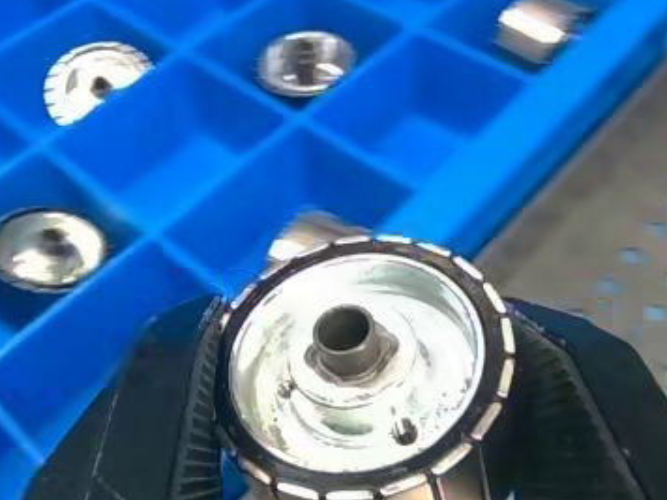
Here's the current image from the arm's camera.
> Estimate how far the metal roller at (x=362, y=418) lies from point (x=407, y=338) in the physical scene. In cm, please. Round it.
1
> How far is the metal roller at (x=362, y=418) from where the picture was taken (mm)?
81
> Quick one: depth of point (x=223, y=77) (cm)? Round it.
24
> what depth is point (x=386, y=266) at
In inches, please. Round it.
4
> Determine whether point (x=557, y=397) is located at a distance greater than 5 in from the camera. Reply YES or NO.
NO.
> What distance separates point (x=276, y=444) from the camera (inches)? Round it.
3
